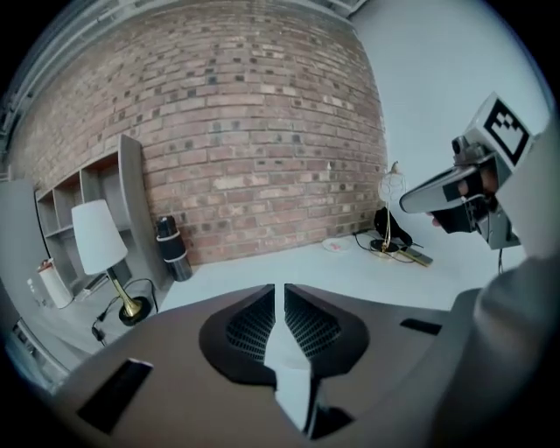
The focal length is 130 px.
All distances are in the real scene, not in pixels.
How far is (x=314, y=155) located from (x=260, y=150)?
0.254 metres

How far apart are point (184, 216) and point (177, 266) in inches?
7.94

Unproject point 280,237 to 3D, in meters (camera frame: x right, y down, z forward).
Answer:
(0.002, 0.071, 0.625)

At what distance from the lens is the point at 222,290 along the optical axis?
1.320ft

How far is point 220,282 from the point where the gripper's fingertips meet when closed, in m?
0.438

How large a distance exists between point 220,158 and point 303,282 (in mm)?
557

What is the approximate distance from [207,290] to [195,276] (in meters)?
0.123

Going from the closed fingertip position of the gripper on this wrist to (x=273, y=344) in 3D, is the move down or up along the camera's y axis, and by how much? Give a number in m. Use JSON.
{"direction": "down", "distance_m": 0.222}

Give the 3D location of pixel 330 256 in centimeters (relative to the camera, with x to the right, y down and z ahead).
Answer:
(22.6, 15.4, 56.1)

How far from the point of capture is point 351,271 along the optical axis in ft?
1.468

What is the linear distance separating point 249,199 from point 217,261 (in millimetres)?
319

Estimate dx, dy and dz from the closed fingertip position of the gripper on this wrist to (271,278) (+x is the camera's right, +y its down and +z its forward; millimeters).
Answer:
(-38, 152, 351)

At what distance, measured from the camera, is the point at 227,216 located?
1.737 feet

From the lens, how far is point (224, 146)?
455mm

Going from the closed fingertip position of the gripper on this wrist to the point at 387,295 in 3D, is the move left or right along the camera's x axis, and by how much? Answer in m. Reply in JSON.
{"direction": "right", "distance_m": 0.320}

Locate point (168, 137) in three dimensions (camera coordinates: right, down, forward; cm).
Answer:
(-44.2, -33.7, 37.6)

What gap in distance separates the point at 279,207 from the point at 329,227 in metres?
0.309

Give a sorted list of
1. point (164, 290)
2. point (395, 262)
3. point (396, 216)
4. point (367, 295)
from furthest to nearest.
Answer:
point (396, 216) > point (395, 262) > point (164, 290) > point (367, 295)

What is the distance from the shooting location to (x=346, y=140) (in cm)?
59.8

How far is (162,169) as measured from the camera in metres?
0.402

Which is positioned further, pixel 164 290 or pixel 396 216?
pixel 396 216

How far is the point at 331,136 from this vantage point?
56.7 cm

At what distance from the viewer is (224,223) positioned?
53.3 cm

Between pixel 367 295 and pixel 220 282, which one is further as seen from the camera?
pixel 220 282

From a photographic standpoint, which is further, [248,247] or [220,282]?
[248,247]

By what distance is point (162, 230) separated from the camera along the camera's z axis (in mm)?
366

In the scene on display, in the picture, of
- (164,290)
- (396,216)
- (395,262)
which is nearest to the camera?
(164,290)
